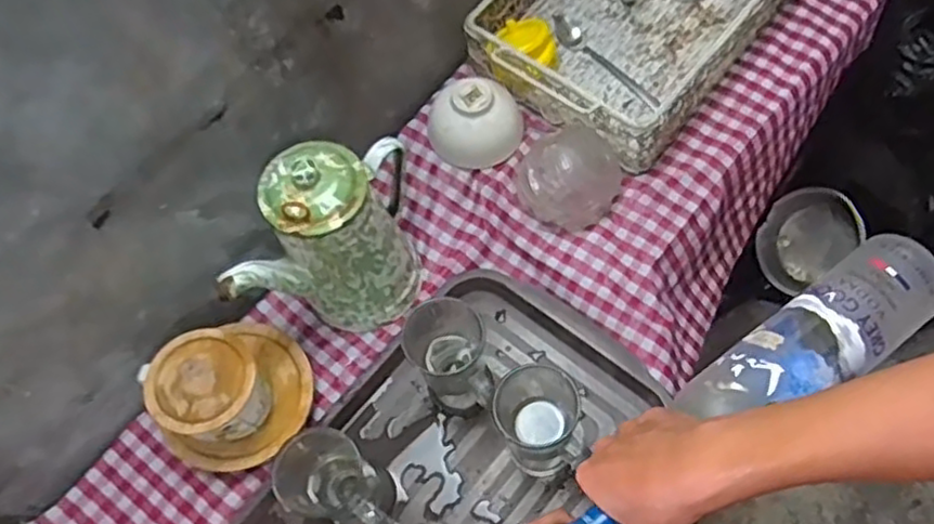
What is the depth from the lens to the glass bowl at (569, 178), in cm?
79.4
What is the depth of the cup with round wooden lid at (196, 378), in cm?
71.2
